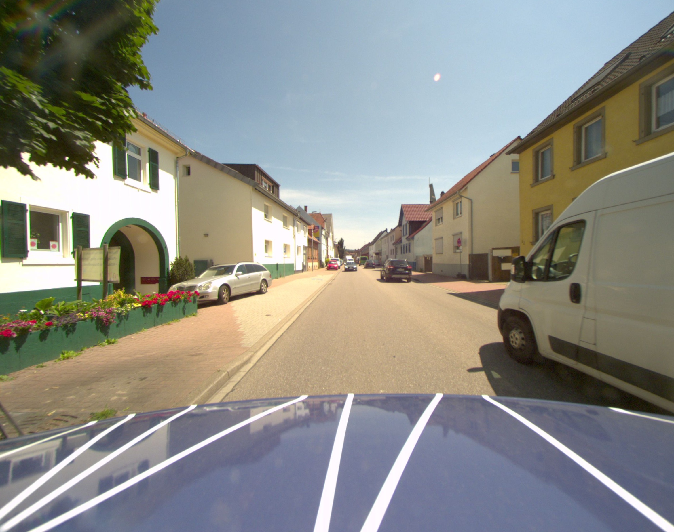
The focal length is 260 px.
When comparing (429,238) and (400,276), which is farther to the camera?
(429,238)

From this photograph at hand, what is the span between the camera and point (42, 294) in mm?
8385

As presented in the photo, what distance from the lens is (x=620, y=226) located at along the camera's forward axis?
2261 mm

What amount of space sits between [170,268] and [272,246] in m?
8.39

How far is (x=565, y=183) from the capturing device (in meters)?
9.62

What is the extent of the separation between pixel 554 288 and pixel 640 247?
76 centimetres

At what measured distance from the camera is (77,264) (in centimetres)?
658

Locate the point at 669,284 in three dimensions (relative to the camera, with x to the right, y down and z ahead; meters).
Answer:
(2.50, 0.14, 1.83)

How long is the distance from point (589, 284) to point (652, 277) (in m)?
0.53

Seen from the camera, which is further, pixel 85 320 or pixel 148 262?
pixel 148 262

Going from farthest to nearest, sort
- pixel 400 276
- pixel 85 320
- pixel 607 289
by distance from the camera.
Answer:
pixel 400 276
pixel 85 320
pixel 607 289

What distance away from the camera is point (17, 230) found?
25.5ft

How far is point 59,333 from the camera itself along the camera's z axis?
4.19 meters

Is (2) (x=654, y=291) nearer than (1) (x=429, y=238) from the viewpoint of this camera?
Yes

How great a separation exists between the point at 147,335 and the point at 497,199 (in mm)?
20580

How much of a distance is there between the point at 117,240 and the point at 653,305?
54.4 ft

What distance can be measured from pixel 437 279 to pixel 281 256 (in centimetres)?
1320

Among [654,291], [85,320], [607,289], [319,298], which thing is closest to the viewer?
[654,291]

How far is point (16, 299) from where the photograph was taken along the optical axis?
7.79 meters

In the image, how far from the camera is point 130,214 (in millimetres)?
11490

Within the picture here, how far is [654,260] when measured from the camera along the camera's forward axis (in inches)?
74.3

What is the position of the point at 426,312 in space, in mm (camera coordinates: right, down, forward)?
(2842, 1445, 8118)

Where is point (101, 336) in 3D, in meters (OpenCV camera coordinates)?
(-4.01, 1.20, 4.74)
